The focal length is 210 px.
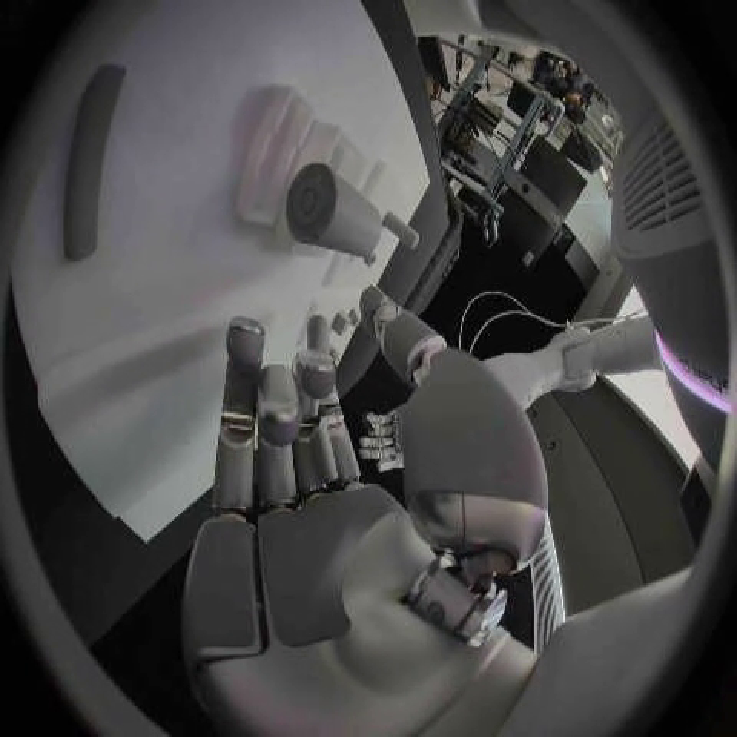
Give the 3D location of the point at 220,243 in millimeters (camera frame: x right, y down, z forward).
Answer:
(-75, -52, 85)

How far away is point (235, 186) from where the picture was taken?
0.074m

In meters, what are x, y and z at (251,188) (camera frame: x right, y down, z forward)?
(-0.054, -0.069, 0.076)

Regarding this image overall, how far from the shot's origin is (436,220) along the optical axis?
0.415 m

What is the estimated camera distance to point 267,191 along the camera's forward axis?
0.270 feet

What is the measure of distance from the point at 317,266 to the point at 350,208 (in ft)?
0.273

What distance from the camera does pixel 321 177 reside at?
0.086 m

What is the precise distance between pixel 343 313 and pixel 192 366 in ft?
0.554

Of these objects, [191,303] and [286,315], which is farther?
[286,315]

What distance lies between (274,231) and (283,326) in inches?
3.17

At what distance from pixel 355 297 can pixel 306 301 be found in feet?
0.316

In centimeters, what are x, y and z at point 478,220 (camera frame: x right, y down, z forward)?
(74.0, -76.1, 108.0)

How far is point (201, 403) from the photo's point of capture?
135mm

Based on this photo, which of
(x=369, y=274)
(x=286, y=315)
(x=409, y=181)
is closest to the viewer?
(x=286, y=315)

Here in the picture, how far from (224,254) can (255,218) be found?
24 mm

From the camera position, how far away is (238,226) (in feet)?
0.292

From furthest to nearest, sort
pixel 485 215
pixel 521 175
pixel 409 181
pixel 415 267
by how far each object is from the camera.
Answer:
pixel 485 215 → pixel 521 175 → pixel 415 267 → pixel 409 181

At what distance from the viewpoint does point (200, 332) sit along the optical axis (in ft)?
0.341

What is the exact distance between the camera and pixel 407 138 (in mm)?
150

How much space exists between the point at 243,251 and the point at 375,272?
0.212 m

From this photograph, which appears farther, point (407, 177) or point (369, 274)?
point (369, 274)

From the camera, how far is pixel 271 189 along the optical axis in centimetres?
8.3

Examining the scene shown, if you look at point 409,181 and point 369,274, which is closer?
point 409,181
